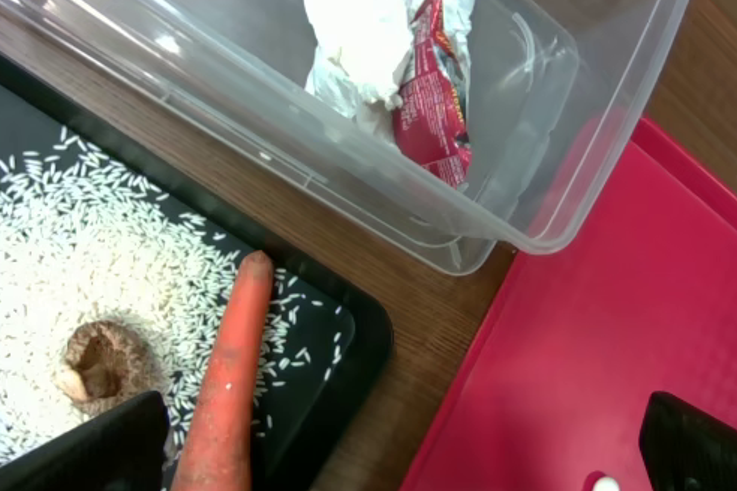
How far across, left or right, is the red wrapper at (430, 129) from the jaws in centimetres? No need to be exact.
Right by 1 centimetre
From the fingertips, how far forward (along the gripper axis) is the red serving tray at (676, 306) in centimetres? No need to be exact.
Roughly 24 centimetres
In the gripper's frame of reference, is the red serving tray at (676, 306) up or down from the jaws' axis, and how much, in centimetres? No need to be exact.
Down by 13 centimetres
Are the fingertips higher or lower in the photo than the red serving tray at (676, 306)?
Lower
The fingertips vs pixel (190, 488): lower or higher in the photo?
Higher
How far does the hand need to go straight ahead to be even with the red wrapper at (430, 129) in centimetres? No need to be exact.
Roughly 18 centimetres
